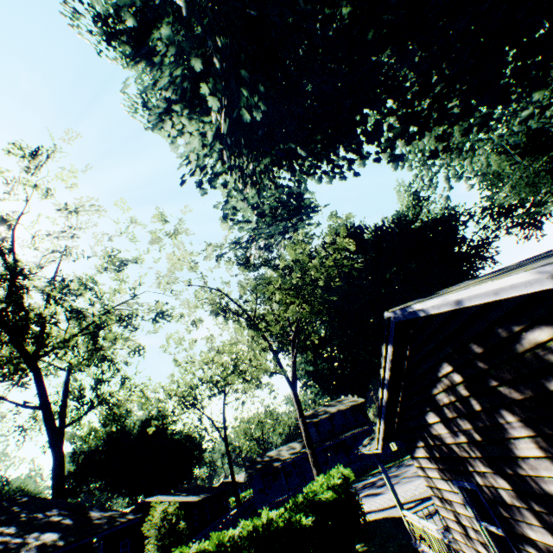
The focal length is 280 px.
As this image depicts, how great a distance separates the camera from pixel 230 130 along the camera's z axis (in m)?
5.73

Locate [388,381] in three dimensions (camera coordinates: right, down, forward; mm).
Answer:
(2683, 2517, 6629)

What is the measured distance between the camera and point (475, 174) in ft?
32.0

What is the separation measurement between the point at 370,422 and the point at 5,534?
42.5m

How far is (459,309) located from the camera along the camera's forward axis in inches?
170

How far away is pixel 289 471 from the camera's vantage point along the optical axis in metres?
41.3

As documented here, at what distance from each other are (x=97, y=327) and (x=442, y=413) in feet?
58.6

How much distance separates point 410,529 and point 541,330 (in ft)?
40.7

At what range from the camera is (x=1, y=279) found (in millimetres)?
14055

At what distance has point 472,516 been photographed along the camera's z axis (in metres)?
5.95

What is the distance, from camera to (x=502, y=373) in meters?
3.91

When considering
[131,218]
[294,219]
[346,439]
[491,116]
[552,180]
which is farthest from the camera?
[346,439]

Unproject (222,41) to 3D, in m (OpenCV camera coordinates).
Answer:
(-0.71, -3.09, 3.64)

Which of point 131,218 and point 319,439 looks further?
point 319,439

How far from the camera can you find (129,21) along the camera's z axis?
313 cm

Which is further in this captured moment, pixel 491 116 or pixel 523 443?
pixel 491 116

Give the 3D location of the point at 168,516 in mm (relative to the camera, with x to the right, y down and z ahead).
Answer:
(-7831, 17317, 19969)

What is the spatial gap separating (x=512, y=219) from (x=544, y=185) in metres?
3.19

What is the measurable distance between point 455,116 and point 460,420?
21.1 ft

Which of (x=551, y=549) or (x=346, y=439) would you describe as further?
(x=346, y=439)

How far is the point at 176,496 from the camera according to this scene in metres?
37.0

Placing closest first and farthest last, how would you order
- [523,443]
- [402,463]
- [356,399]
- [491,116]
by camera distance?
[523,443]
[491,116]
[402,463]
[356,399]

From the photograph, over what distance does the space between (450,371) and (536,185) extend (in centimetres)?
2831
